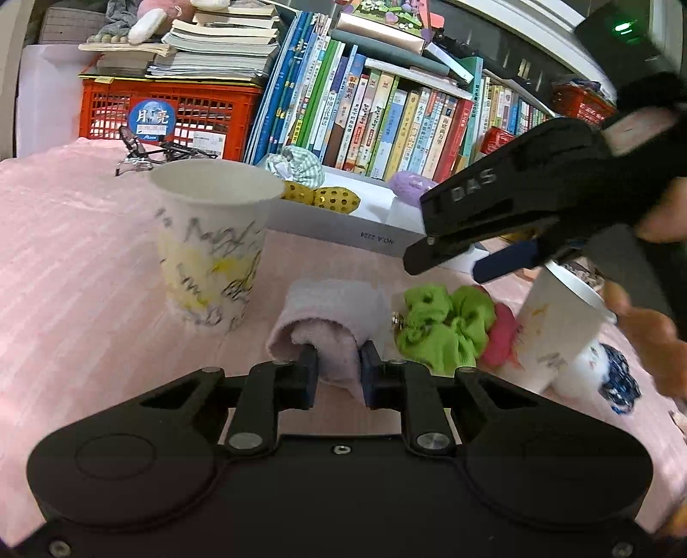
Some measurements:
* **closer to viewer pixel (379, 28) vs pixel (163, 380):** Pixel (163, 380).
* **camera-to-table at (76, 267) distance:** 18 centimetres.
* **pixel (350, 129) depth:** 53 centimetres.
